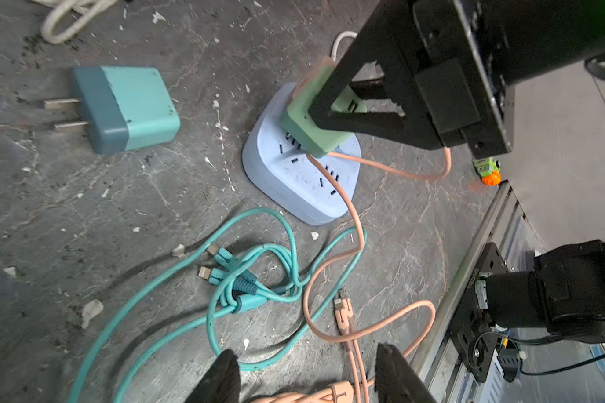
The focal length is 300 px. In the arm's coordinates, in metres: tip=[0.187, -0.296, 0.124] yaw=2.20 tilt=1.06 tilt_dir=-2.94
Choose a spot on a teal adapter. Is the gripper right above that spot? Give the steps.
Teal adapter: pixel (126, 110)
Going straight down, the gripper lands at: (199, 362)
Offset right in the image: about -0.071 m
Offset up in the image: about 0.121 m
Image right, in the arm's axes = (cos(yaw), sin(yaw)) = (cos(2.20), sin(2.20)) = (-0.589, 0.808)
Image up, in the arm's axes = (-sin(yaw), cos(yaw)) = (-0.808, -0.589)
Move = offset right * image right + offset up * image up = -0.071 * (-0.589, 0.808) + 0.121 * (-0.808, -0.589) = (-0.056, -0.129) m
Goal = tip + move = (0.187, -0.296) + (-0.056, -0.129) = (0.131, -0.425) m
Length of the move = sqrt((-0.056)^2 + (-0.129)^2) = 0.141 m
Lined up (within 0.02 m)? 0.141 >= 0.02, so no
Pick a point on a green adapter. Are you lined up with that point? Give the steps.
Green adapter: pixel (320, 141)
Going straight down, the gripper lands at: (199, 362)
Offset right in the image: about 0.037 m
Offset up in the image: about 0.123 m
Image right, in the arm's axes = (cos(yaw), sin(yaw)) = (cos(2.20), sin(2.20)) = (-0.589, 0.808)
Image up, in the arm's axes = (-sin(yaw), cos(yaw)) = (-0.808, -0.589)
Move = offset right * image right + offset up * image up = 0.037 * (-0.589, 0.808) + 0.123 * (-0.808, -0.589) = (-0.121, -0.043) m
Goal = tip + move = (0.187, -0.296) + (-0.121, -0.043) = (0.066, -0.339) m
Length of the move = sqrt((-0.121)^2 + (-0.043)^2) = 0.128 m
Lined up (within 0.02 m)? 0.128 >= 0.02, so no
